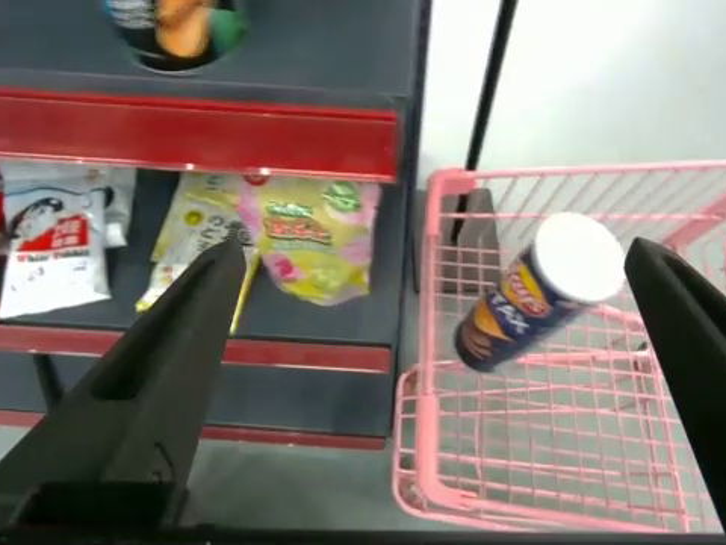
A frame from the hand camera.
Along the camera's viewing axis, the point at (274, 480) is 105 centimeters out.
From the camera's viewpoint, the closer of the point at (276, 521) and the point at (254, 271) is the point at (254, 271).
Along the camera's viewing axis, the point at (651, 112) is 143 centimeters out.
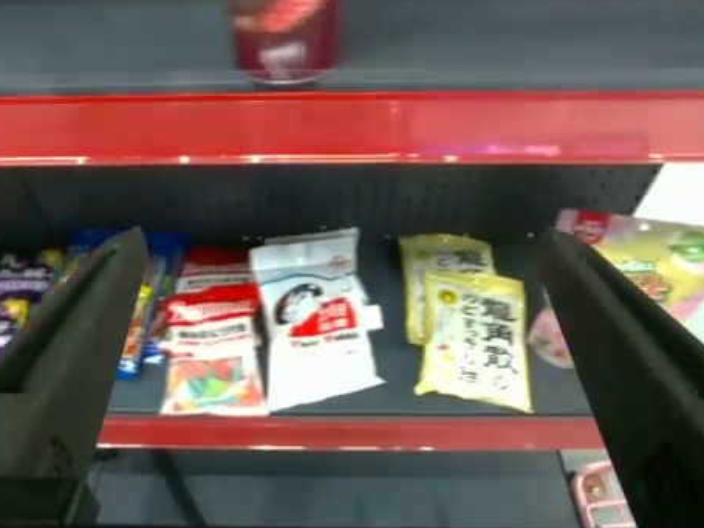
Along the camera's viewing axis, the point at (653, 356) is 9 centimeters out.
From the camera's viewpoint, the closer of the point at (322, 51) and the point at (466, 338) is the point at (322, 51).
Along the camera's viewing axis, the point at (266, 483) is 92 centimeters out.
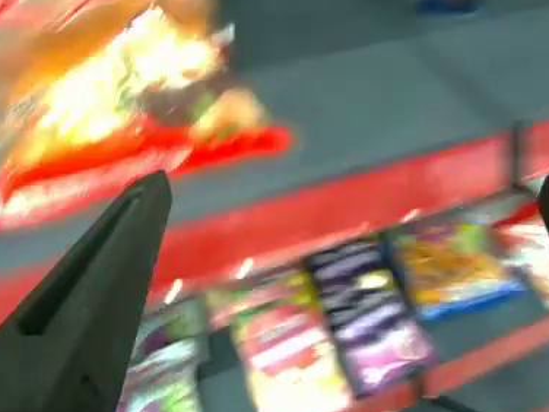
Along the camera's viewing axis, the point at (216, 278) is 29 centimeters out.
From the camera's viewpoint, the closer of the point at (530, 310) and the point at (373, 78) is the point at (373, 78).
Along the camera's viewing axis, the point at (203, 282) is 29 centimeters out.
